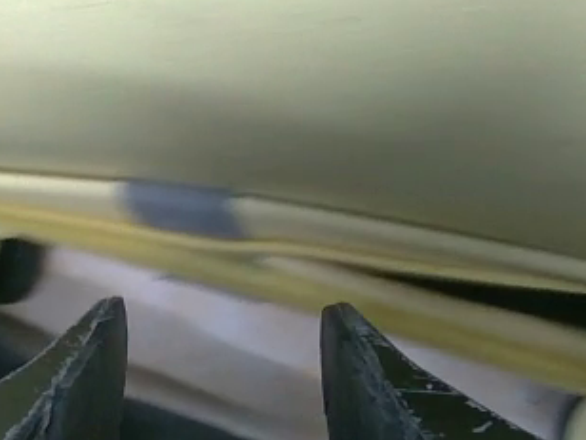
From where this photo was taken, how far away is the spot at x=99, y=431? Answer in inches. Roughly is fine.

approximately 5 in

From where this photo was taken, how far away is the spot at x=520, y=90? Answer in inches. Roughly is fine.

approximately 5 in

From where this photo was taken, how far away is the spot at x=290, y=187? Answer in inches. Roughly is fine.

approximately 6 in

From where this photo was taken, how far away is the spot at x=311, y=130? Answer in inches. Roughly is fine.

approximately 5 in

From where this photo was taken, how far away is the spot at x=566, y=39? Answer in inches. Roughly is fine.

approximately 4 in

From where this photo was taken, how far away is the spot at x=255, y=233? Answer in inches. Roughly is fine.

approximately 7 in

